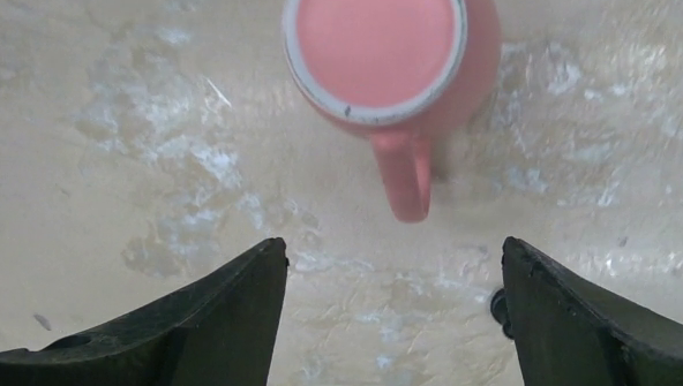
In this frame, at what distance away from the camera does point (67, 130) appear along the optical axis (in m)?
0.309

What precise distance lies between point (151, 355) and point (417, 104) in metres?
0.101

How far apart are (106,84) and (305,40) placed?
0.187 meters

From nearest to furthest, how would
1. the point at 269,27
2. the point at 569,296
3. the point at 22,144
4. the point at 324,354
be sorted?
1. the point at 569,296
2. the point at 269,27
3. the point at 324,354
4. the point at 22,144

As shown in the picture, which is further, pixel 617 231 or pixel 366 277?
pixel 366 277

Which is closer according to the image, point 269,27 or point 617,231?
point 617,231

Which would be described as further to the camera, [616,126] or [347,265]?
[347,265]

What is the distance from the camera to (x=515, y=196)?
0.808 ft

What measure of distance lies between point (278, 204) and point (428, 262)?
8.8cm

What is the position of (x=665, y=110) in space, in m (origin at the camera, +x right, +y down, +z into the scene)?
(0.152, -0.039, 0.219)

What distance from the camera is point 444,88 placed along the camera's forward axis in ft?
0.479

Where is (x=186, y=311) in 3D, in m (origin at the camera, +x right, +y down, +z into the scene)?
(-0.027, 0.021, 0.092)

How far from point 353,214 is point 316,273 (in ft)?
0.135

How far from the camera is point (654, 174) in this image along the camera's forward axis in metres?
0.226

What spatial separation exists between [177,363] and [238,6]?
225 millimetres

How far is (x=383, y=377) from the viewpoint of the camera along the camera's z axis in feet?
0.938

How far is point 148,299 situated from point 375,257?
146mm

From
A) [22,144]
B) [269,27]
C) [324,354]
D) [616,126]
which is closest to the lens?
[616,126]

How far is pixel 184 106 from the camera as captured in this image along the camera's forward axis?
28.6cm

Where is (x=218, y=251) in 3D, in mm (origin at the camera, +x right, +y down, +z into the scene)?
(-70, 34, 298)

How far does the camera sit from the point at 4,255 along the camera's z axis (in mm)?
340

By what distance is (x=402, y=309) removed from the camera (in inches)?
10.82

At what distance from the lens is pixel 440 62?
0.144 metres
